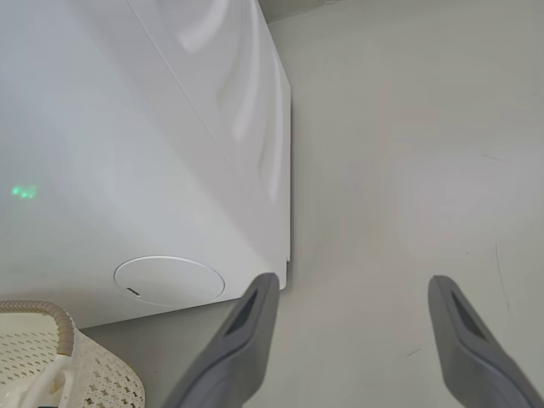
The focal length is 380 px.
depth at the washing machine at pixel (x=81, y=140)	26 cm
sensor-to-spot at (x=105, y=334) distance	49 cm
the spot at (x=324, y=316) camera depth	39 cm
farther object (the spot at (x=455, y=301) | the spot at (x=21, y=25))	The spot at (x=21, y=25)
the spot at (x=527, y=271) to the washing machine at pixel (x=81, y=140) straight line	39 cm
